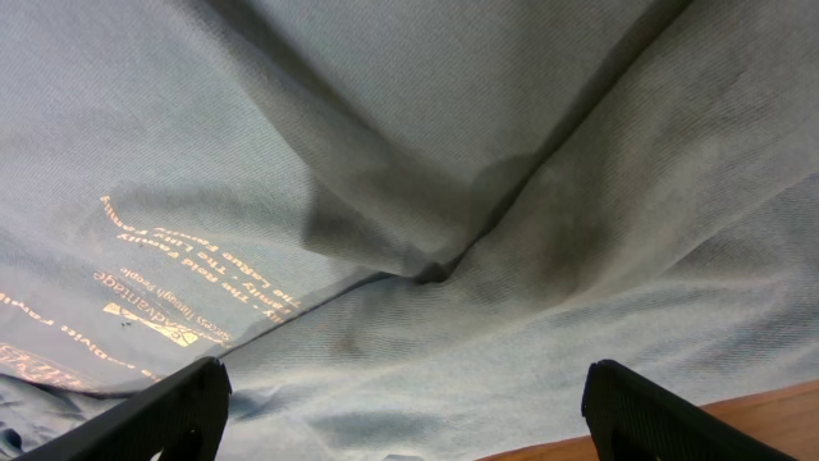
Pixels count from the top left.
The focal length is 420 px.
| end-effector offset to the grey garment @ (504, 178) (metres; positive means left and up and forward) | [-0.027, 0.036, 0.038] |
